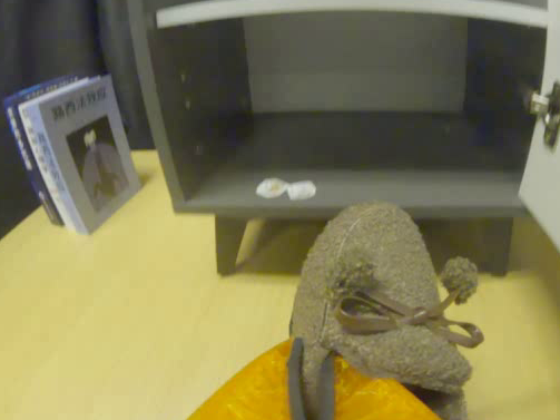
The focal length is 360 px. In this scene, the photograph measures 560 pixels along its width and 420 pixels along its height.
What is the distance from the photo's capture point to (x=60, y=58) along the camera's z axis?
2.409 feet

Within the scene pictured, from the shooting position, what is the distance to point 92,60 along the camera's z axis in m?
0.824

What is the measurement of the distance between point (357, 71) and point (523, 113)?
28.7 cm

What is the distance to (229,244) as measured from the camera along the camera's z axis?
41.7cm

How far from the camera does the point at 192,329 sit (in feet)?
1.177

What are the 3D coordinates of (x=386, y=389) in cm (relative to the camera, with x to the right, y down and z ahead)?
(3.2, 6.5, 9.8)

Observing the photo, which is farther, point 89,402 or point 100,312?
point 100,312

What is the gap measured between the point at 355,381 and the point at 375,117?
483mm

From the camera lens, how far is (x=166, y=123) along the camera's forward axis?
310mm

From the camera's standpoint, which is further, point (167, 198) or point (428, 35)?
point (167, 198)

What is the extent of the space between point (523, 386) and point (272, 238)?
0.350 m

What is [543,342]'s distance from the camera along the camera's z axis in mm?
270

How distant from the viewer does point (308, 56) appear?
517 millimetres

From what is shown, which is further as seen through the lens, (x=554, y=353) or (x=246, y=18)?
(x=246, y=18)

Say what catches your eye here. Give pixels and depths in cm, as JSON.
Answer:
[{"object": "pale yellow wooden floor", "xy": [74, 324], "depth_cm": 37.0}, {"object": "white shelf board", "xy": [352, 2], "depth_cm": 21.9}, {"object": "dark grey wooden shoe cabinet", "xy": [174, 68], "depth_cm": 30.7}, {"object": "metal hinge", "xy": [549, 110], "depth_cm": 22.5}]

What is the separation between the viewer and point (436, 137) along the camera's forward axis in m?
0.432

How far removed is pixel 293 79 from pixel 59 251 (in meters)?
0.483

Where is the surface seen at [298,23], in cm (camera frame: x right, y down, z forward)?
(2.2, -32.3, 48.7)
